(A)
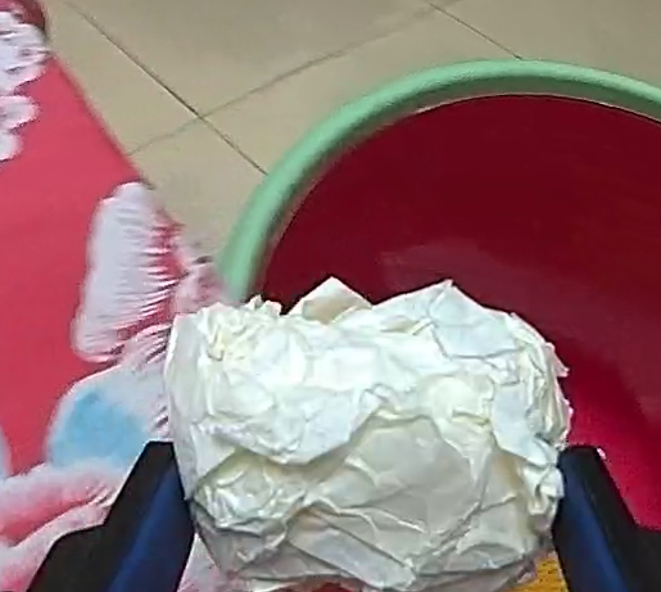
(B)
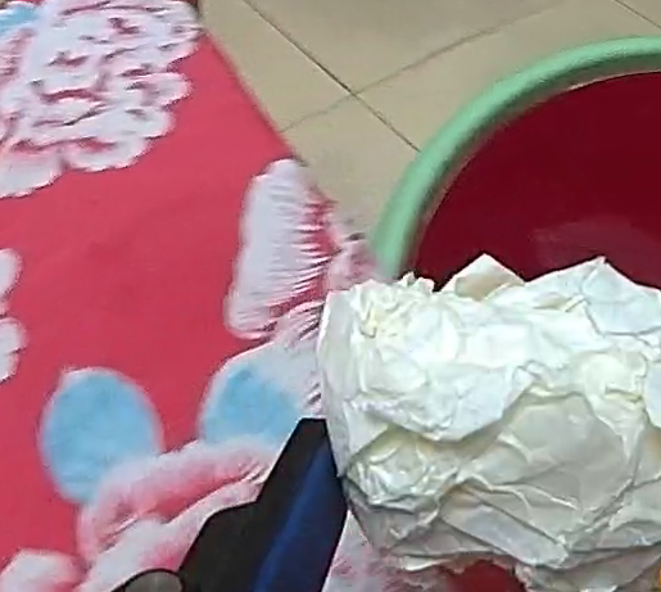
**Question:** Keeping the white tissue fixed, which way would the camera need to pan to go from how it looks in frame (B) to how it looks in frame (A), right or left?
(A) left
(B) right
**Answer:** (B) right

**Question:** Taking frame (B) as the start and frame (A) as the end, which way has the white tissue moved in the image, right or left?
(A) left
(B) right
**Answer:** (A) left

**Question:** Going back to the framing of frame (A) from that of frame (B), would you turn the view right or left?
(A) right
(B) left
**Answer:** (A) right

